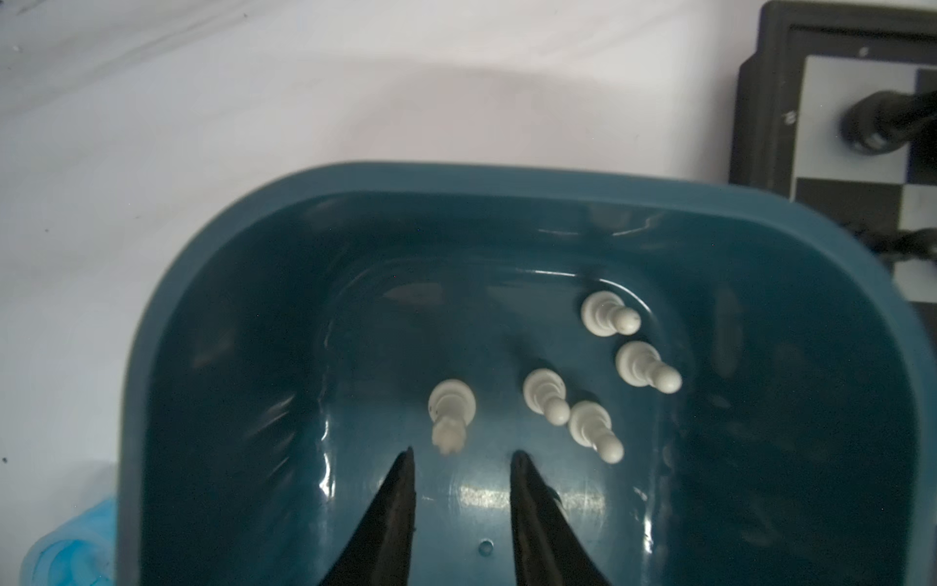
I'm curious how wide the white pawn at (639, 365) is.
Roughly 2.2 cm.
